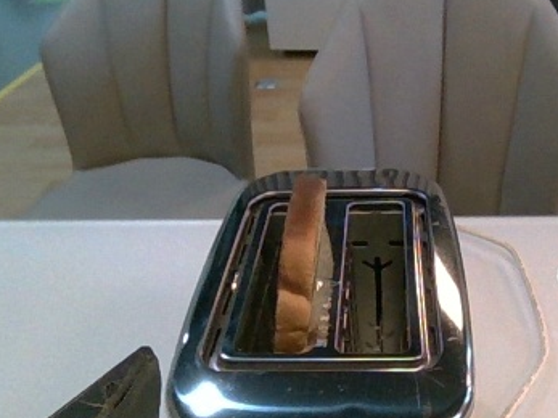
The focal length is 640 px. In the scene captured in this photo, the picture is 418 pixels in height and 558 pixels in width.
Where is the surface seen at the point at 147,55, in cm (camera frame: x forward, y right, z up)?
(150.0, -29.0, 34.4)

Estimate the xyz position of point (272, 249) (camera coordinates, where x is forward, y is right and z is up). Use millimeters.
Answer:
(419, -3, -27)

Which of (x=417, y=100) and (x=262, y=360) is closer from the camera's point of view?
(x=262, y=360)

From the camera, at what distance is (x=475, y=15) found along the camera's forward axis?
1073 millimetres

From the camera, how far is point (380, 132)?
1.14 metres

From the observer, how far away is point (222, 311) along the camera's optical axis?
361mm

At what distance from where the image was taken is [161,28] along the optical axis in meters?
1.47

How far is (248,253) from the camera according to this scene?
407 millimetres

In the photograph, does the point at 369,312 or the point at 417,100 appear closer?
the point at 369,312

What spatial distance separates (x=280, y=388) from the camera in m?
0.30

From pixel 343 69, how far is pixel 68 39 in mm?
681

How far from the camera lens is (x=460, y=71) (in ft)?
3.62

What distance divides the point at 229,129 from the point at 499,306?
970 millimetres

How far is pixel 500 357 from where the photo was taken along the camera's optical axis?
553mm

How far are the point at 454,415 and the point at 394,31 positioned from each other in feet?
2.99

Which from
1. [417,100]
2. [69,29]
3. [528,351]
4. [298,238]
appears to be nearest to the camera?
[298,238]

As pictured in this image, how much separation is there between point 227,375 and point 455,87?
0.92 meters

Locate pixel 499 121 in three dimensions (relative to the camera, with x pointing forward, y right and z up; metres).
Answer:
(1.109, 0.394, 0.158)

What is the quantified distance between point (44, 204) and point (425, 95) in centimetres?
84.6

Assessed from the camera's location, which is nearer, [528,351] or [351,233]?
[351,233]

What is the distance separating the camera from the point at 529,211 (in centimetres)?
111.7

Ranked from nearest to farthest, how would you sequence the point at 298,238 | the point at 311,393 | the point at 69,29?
the point at 311,393 < the point at 298,238 < the point at 69,29

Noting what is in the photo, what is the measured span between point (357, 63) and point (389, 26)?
0.279 feet
